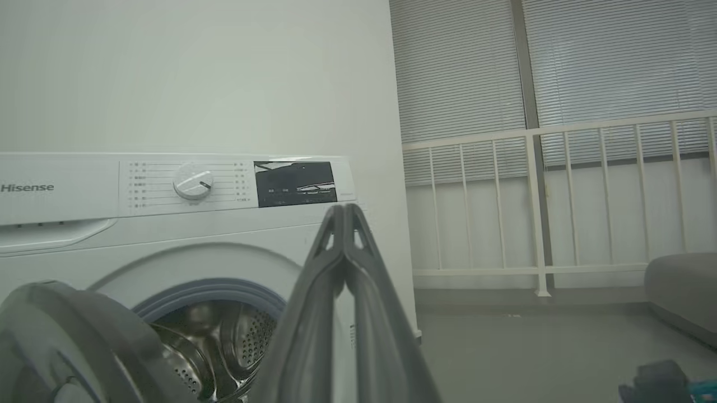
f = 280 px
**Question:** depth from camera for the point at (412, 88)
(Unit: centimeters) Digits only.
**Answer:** 223.5

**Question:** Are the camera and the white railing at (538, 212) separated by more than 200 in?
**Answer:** No

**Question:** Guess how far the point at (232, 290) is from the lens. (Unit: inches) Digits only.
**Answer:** 18.2

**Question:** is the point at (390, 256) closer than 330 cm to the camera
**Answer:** Yes

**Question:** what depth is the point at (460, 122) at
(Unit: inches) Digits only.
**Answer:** 86.7

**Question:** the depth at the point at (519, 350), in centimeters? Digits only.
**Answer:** 125.3

